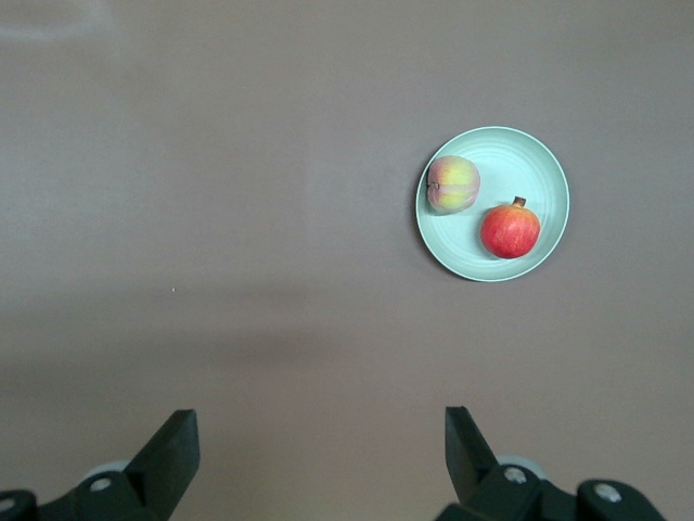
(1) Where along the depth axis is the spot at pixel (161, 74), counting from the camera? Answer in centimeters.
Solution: Around 62.4 centimeters.
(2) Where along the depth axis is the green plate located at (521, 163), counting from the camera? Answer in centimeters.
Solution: Around 62.9 centimeters.
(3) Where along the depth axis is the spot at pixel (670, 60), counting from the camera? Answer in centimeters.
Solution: Around 61.5 centimeters.
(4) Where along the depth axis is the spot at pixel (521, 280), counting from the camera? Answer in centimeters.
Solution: Around 64.5 centimeters.
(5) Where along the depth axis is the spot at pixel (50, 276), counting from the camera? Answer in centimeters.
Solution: Around 64.9 centimeters.
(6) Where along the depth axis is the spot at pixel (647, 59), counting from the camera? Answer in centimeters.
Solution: Around 61.5 centimeters.
